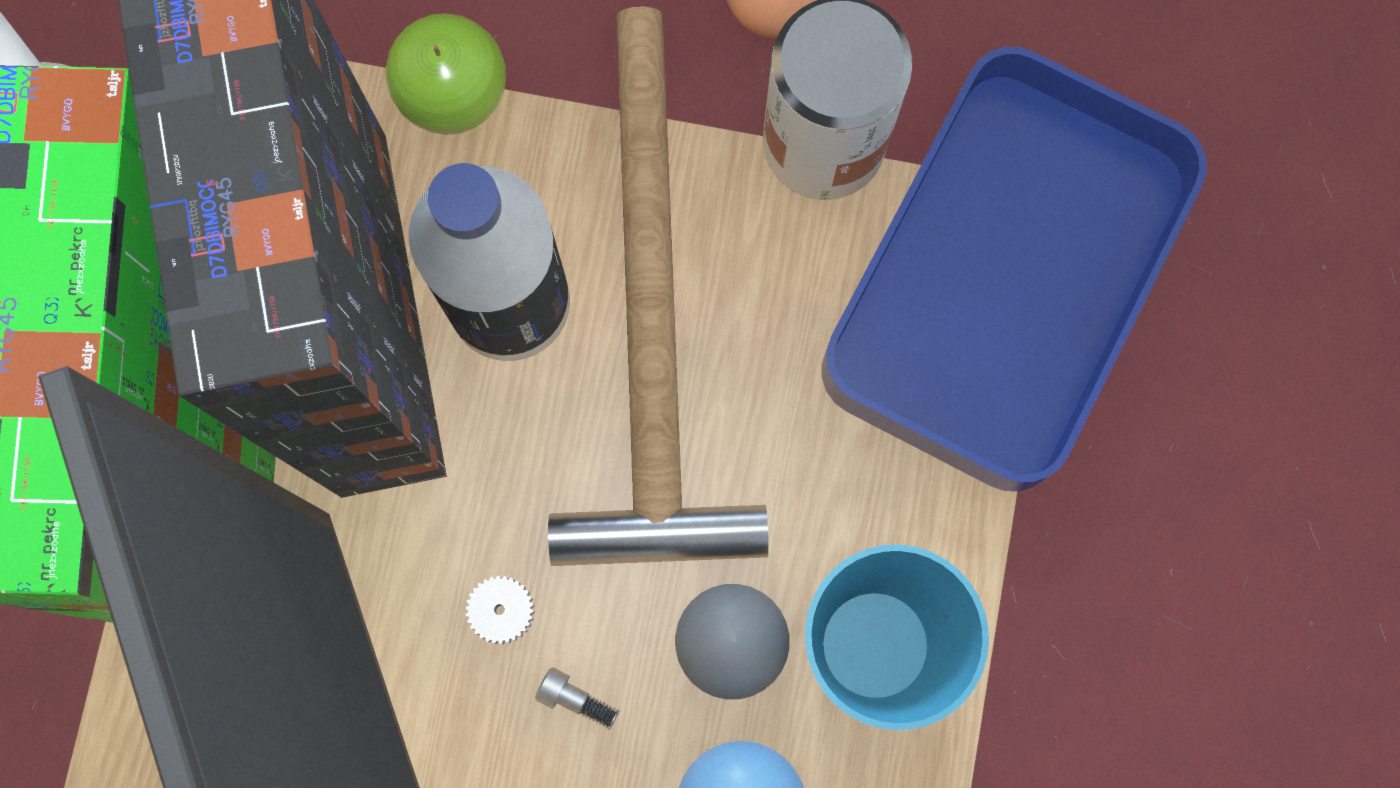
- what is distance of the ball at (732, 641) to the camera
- ~83.6 centimeters.
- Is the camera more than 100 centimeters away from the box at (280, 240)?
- No.
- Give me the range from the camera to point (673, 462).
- ~88.8 centimeters.
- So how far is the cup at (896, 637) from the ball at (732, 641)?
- ~10.0 centimeters.
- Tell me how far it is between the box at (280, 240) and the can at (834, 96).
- ~29.7 centimeters.
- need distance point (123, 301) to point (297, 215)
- ~8.6 centimeters.
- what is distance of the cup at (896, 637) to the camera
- ~88.9 centimeters.
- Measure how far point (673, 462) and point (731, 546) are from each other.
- ~5.2 centimeters.
